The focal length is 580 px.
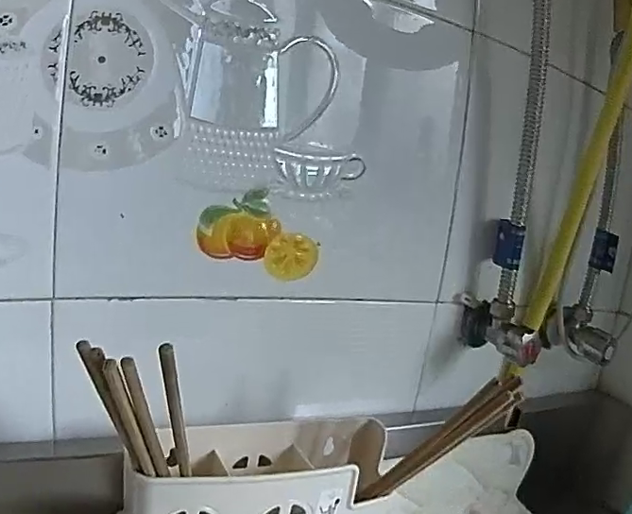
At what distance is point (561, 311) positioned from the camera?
22.86 inches

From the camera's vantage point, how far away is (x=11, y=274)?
349 mm

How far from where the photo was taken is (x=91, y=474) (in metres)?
0.372

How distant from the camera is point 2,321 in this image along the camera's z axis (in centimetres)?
35.1

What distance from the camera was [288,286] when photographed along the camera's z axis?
0.453 metres

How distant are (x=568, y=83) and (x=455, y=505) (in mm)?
455

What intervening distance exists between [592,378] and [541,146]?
1.058ft

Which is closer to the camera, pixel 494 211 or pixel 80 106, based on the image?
pixel 80 106

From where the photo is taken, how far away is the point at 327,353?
48.4 centimetres

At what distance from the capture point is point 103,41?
1.145 ft

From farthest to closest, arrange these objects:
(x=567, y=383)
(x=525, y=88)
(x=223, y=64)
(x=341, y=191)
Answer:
1. (x=567, y=383)
2. (x=525, y=88)
3. (x=341, y=191)
4. (x=223, y=64)

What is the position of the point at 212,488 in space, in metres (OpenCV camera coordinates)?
(-0.061, 0.138, 0.326)

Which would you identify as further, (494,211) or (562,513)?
(562,513)

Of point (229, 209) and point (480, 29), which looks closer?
point (229, 209)

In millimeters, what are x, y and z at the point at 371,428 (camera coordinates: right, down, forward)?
(45, 131, 438)

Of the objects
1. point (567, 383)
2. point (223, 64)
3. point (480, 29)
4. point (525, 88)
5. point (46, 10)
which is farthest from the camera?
point (567, 383)

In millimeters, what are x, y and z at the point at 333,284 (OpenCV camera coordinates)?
(15, 22, 472)

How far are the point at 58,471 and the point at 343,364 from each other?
25.0 cm

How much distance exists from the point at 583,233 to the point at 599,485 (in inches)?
12.98

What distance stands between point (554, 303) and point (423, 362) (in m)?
0.177

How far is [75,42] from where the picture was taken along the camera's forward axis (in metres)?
0.341

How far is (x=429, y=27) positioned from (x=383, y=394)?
1.077 ft

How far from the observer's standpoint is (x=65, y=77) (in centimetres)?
34.2
